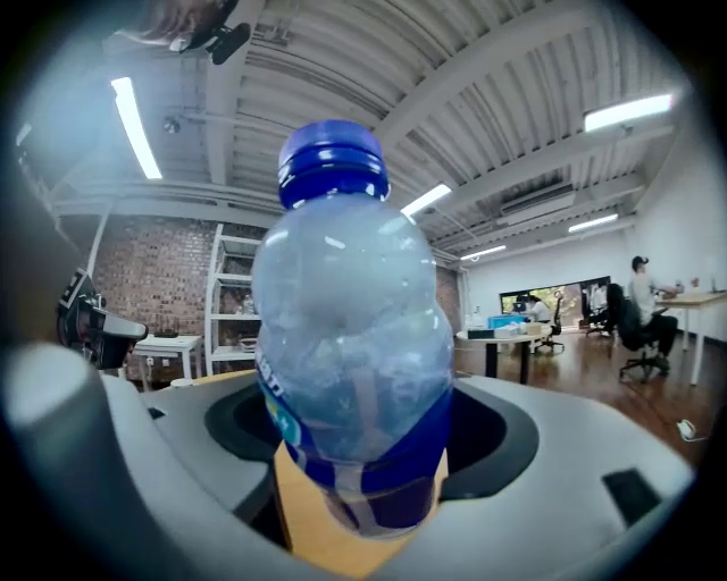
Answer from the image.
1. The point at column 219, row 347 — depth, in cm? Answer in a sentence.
The point at column 219, row 347 appears at a camera distance of 156.6 centimeters.
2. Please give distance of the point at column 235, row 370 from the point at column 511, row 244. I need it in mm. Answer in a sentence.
A string stretched from the point at column 235, row 370 to the point at column 511, row 244 would measure 6102 millimeters.
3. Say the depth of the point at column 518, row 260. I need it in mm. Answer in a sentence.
The z-distance from the camera to the point at column 518, row 260 is 3735 millimeters.
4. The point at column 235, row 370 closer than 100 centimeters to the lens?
no
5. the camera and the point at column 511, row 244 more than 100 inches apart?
yes
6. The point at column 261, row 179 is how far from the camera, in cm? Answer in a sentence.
The point at column 261, row 179 has a depth from the camera of 198.6 centimeters.
